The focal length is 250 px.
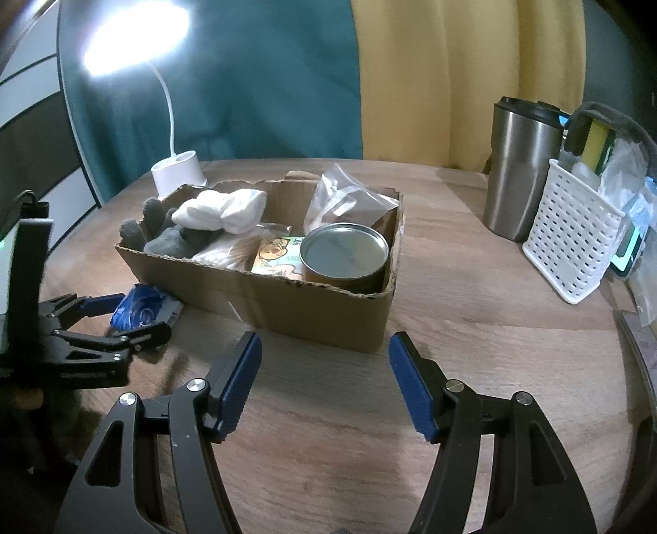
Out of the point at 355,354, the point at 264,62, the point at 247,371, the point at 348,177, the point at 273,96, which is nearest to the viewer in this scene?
the point at 247,371

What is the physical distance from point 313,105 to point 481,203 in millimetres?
331

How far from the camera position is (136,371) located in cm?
16.3

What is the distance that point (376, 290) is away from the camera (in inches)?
5.62

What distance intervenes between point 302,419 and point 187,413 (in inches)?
3.99

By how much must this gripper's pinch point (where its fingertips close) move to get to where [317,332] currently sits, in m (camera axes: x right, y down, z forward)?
(-0.007, 0.007, 0.039)

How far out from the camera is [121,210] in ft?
1.343

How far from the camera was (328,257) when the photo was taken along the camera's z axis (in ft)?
0.496

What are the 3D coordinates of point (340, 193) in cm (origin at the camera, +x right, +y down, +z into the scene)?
(1.2, -5.7, 18.5)

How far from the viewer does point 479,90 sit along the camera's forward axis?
0.953 feet

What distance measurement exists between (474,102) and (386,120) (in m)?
0.169

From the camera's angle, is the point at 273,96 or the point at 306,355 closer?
the point at 306,355

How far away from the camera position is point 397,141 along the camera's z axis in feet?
1.317

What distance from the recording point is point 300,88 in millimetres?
367

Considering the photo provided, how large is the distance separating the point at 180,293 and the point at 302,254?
0.129 meters

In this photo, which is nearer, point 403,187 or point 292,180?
point 292,180

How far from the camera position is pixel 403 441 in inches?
4.86

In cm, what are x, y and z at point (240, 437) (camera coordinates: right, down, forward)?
(-5.5, 10.9, 13.1)

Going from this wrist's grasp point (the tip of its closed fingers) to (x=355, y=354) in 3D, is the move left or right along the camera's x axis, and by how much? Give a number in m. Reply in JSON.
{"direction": "right", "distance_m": 0.020}

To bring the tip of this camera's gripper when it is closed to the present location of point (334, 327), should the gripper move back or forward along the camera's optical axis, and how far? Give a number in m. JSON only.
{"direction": "forward", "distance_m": 0.025}

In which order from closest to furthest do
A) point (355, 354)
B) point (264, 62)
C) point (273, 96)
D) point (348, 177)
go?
point (355, 354) < point (348, 177) < point (264, 62) < point (273, 96)

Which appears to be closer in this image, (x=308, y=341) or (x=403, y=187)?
(x=308, y=341)

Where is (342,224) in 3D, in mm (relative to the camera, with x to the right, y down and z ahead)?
(12, -31, 172)

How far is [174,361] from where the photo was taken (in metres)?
0.173

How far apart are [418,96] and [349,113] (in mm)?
129

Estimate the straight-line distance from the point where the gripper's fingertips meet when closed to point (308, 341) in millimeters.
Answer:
57

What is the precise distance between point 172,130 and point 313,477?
1.612ft
